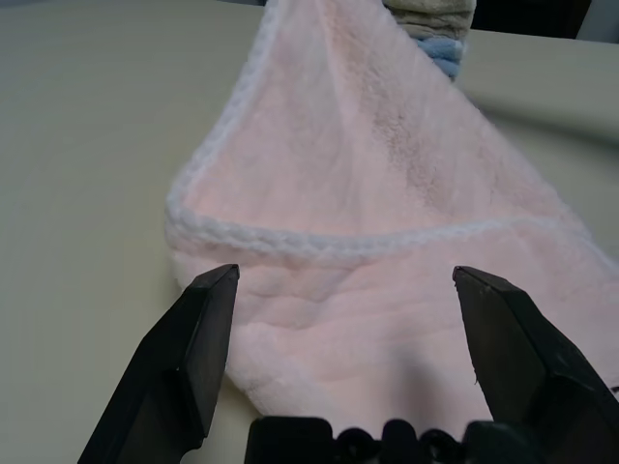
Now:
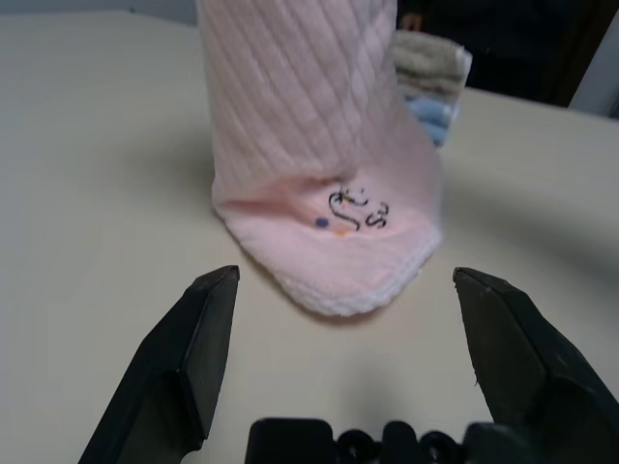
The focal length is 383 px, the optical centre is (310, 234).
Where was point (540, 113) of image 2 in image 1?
[545, 43]
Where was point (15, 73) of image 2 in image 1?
[56, 57]
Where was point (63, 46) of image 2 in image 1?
[86, 30]
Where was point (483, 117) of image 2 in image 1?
[490, 52]
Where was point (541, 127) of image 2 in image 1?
[547, 55]
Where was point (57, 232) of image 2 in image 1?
[147, 173]
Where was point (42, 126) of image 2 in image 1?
[98, 97]
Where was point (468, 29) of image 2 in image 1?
out of view
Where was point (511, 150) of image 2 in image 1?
[520, 78]
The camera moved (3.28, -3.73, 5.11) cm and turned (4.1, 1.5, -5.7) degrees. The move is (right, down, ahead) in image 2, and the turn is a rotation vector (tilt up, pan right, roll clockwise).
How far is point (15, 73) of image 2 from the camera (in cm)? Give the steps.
Same point in image 1: (56, 57)
Lens distortion: small
Without the rotation = (56, 57) rotated by (-4.1, -1.5, 5.7) degrees = (67, 62)
Shift in x = 67 - 15 = 52 px
Pixels from centre = 67 - 310 = -243 px
Depth = (focal length * move right - pixels from centre * move ahead) / shift = (383 * 3.28 - (-243) * 5.11) / 52 = (1256.24 - (-1241.73)) / 52 = 2497.97 / 52 = 48.0 cm
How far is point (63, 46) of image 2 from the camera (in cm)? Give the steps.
Same point in image 1: (86, 30)
Lens distortion: small
Without the rotation = (86, 30) rotated by (-4.1, -1.5, 5.7) degrees = (101, 40)
Shift in x = 101 - 63 = 38 px
Pixels from centre = 101 - 310 = -209 px
Depth = (focal length * move right - pixels from centre * move ahead) / shift = (383 * 3.28 - (-209) * 5.11) / 38 = (1256.24 - (-1067.99)) / 38 = 2324.23 / 38 = 61.2 cm
